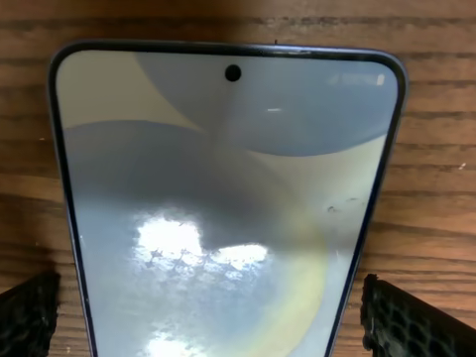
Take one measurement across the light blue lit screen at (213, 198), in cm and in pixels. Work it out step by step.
Physical size ~ 8.3 cm
Edges: (65, 198), (376, 198)
Apparent size = 376 - 65 = 311 px
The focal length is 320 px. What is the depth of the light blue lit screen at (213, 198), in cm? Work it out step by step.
Distance = focal length * physical size / apparent size = 320 * 8.3 / 311 = 8.5 cm
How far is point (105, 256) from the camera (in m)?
0.09
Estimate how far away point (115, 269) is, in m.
0.09
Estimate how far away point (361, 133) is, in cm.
8.0
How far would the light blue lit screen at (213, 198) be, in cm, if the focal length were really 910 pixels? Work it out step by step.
Distance = focal length * physical size / apparent size = 910 * 8.3 / 311 = 24.3 cm
